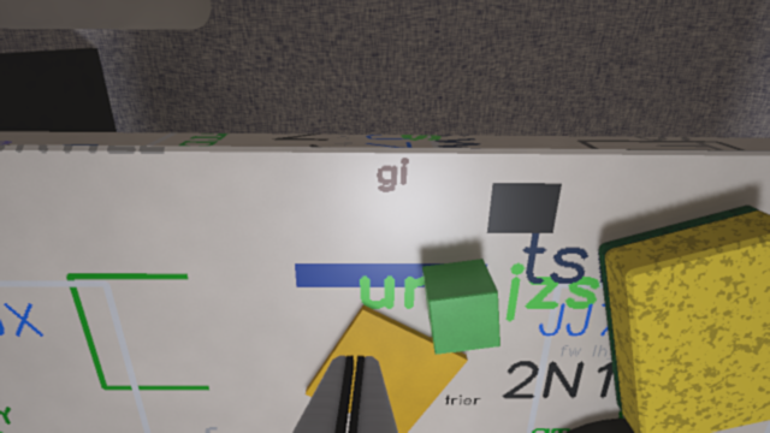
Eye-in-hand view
### In the approach direction, what's the distance between the fingertips and the sponge at pixel (691, 322)? (Unit: millimeters) Return JSON.
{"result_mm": 80}

### In the approach direction, what's the distance between the fingertips and the block at pixel (462, 306)? (Unit: millimeters) Return JSON.
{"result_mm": 74}

### In the approach direction, what's the distance between the fingertips and the tile at pixel (398, 362)? (Unit: millimeters) Return JSON.
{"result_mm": 97}

### In the approach direction, what's the distance between the fingertips and the spot at (717, 201)? (Unit: millimeters) Return JSON.
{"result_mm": 110}

### In the approach direction, what's the distance between the fingertips and the spot at (307, 224)? (Unit: millimeters) Return JSON.
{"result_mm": 102}

